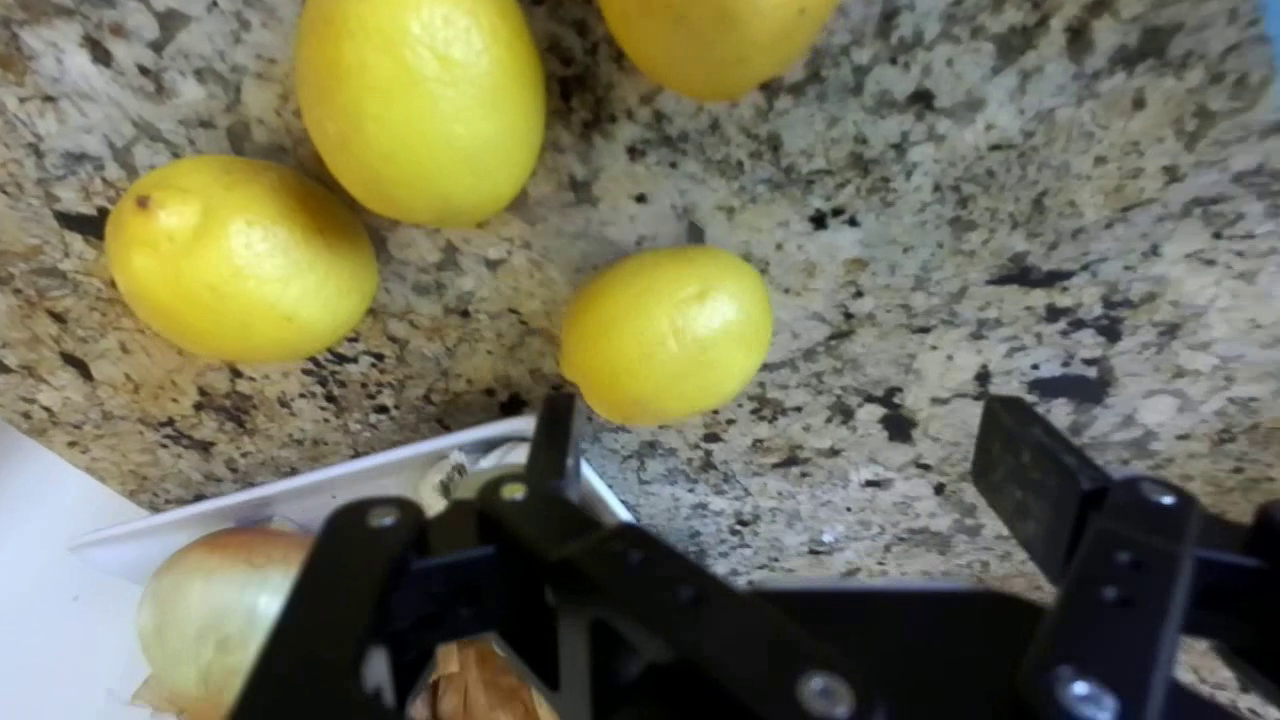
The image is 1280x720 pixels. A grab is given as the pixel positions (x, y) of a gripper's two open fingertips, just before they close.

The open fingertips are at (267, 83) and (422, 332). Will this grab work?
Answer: No

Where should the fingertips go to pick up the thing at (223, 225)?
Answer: [[107, 192], [398, 302]]

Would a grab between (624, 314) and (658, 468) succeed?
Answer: No

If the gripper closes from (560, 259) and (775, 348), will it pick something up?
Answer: Yes

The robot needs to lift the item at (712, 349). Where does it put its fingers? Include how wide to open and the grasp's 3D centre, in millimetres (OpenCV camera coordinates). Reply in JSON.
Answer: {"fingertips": [[535, 316], [799, 304]], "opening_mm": 82, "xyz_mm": [6, -16, 226]}

